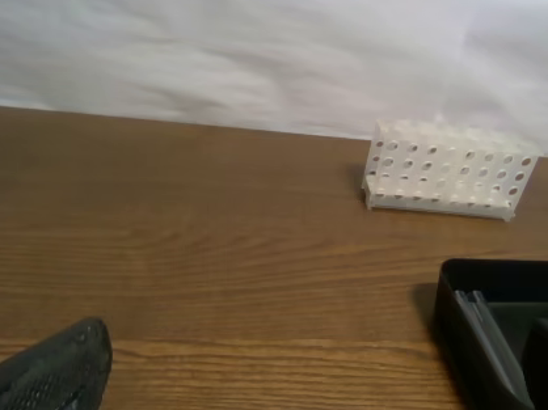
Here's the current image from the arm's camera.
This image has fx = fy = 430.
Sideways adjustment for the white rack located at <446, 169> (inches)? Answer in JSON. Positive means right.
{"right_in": 5.0}
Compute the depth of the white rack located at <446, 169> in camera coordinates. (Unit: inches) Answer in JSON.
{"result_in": 19.2}
